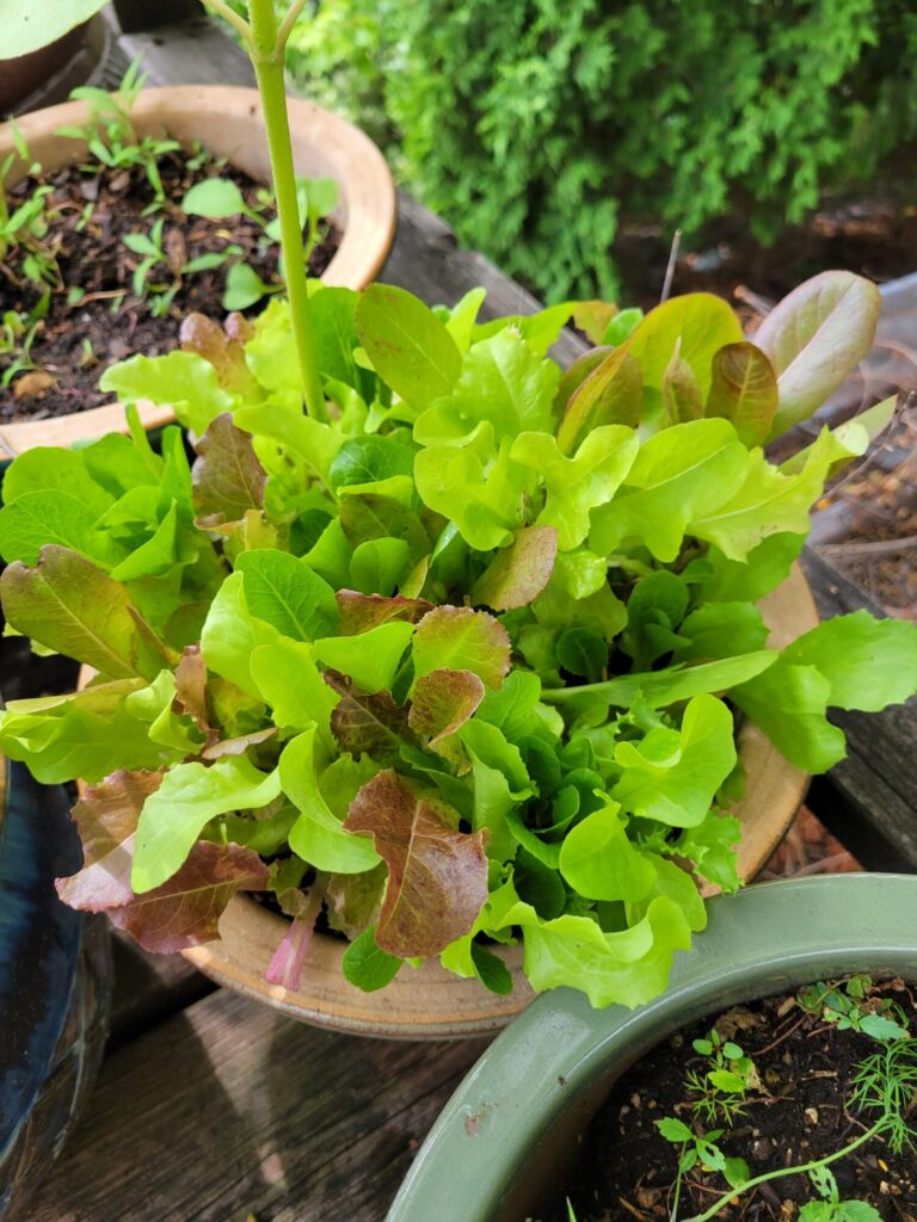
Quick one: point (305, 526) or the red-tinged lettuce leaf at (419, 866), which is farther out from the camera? point (305, 526)
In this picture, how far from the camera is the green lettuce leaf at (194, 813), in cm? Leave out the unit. 65.1
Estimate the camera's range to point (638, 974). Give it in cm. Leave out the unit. 63.3
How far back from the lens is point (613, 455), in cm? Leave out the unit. 68.6
